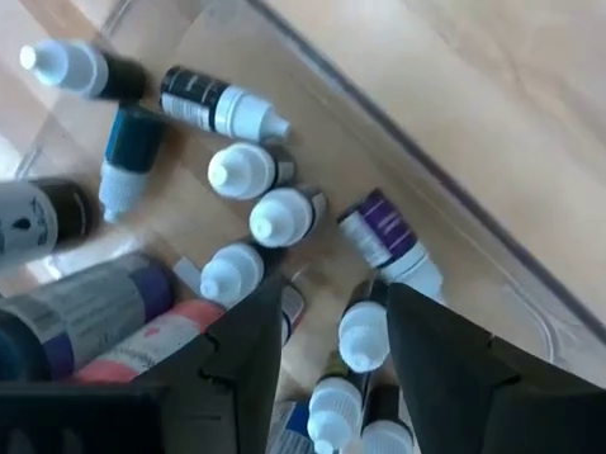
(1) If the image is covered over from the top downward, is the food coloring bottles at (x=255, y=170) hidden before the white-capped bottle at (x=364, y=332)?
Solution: yes
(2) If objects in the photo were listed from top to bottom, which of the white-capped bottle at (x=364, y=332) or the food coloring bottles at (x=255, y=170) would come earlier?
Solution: the food coloring bottles
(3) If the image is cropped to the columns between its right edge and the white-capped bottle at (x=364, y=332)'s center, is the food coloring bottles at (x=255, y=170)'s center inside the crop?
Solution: no
